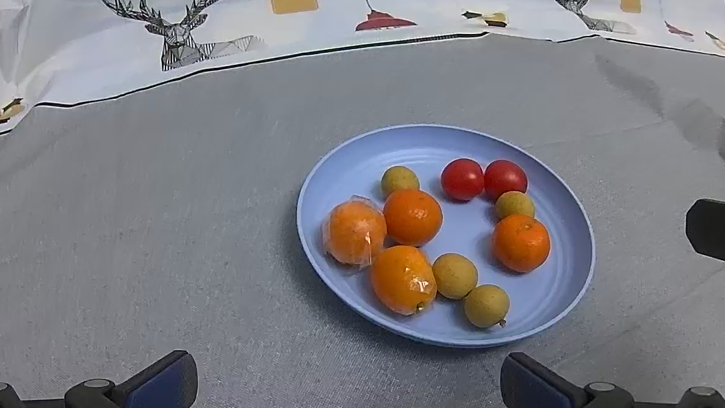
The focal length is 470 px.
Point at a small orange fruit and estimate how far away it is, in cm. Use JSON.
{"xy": [520, 238], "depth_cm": 28.4}
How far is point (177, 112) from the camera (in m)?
0.41
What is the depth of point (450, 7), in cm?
59.9
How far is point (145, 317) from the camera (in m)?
0.27
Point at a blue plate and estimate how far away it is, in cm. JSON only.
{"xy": [544, 294], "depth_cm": 28.2}
